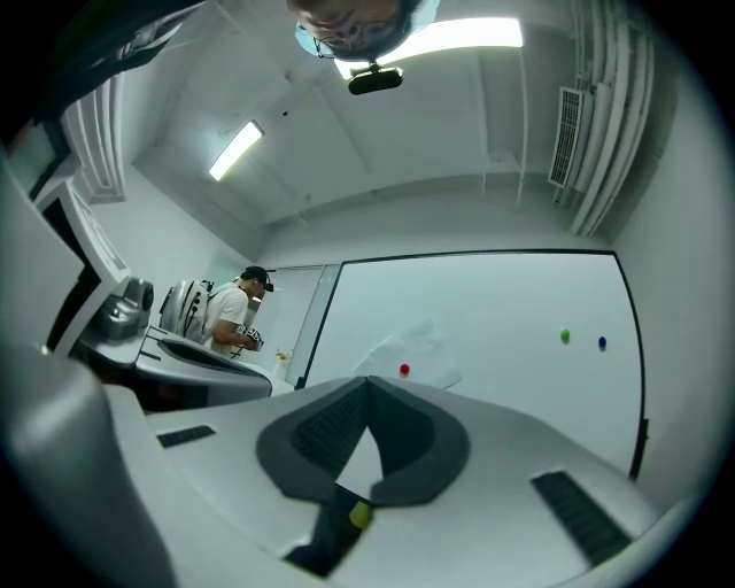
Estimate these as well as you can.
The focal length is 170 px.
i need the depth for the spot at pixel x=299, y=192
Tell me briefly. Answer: Looking through the camera, the spot at pixel x=299, y=192 is about 232.4 cm away.
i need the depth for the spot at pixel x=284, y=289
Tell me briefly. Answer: Looking through the camera, the spot at pixel x=284, y=289 is about 250.4 cm away.
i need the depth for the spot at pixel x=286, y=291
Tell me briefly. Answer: Looking through the camera, the spot at pixel x=286, y=291 is about 245.8 cm away.
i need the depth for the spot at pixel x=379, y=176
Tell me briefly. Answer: Looking through the camera, the spot at pixel x=379, y=176 is about 191.0 cm away.
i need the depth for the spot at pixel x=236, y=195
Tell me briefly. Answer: Looking through the camera, the spot at pixel x=236, y=195 is about 248.8 cm away.
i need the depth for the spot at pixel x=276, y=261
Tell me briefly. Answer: Looking through the camera, the spot at pixel x=276, y=261 is about 291.5 cm away.
